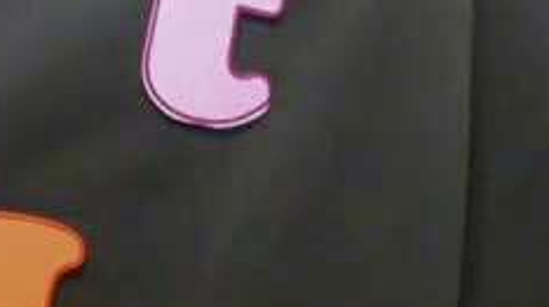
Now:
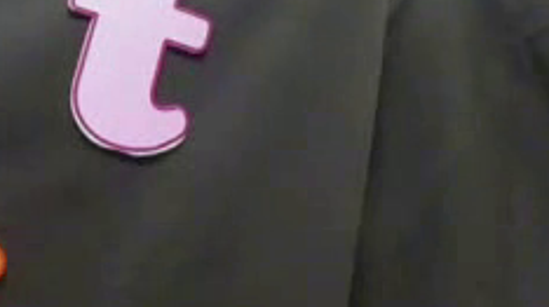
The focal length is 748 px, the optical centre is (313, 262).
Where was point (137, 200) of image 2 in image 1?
[223, 175]
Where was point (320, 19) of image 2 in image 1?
out of view
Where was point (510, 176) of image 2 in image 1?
out of view
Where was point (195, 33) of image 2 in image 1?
out of view
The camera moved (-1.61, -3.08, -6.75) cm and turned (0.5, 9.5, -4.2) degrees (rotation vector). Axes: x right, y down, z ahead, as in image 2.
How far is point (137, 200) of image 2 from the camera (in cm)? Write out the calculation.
Match in image 1: (223, 175)
Lens distortion: too large to triangulate
Depth by eye ≈ 84.0 cm
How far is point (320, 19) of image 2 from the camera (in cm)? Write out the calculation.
Match in image 1: out of view, so can't triangulate
Depth by eye ≈ 100.0 cm
